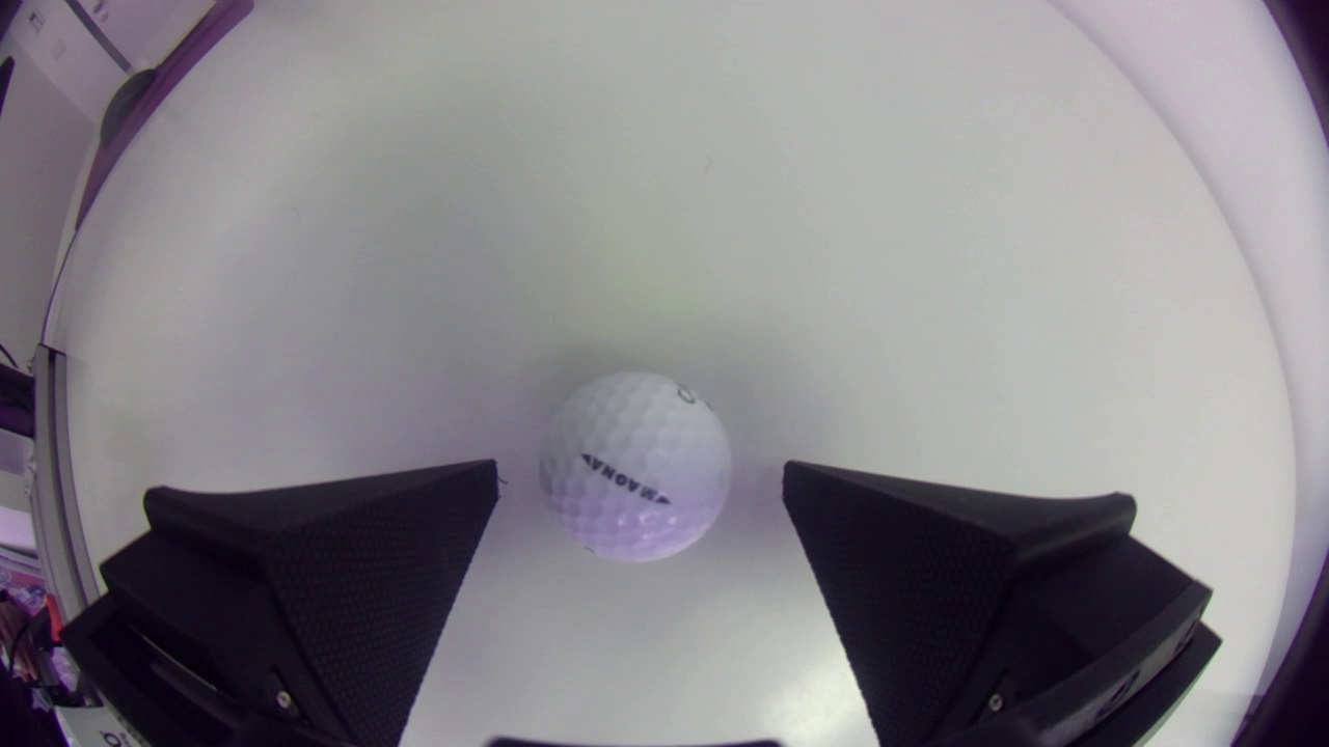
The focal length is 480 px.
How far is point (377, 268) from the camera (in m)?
0.150
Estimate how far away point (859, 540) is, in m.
0.076
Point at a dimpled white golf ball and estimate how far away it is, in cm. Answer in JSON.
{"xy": [635, 468], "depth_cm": 9.5}
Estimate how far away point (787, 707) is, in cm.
10.6
